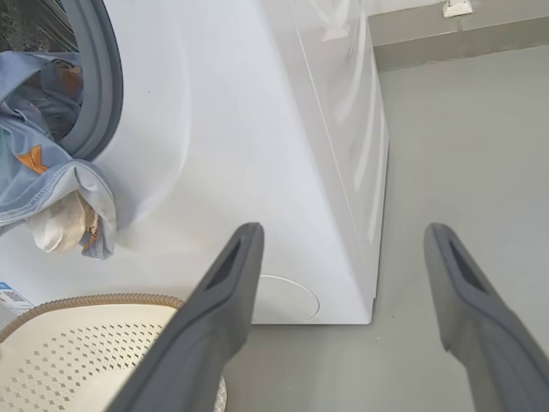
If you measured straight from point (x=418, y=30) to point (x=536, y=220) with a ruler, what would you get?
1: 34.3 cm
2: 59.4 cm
2
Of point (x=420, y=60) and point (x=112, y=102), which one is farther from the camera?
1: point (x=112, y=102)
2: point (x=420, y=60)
2
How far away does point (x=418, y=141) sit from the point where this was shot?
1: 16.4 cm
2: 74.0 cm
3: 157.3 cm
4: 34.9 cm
2
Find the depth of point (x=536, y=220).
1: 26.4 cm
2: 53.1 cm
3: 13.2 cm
2
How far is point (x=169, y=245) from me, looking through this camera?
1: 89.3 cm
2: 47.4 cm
2
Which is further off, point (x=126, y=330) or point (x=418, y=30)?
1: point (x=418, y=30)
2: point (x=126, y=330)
1
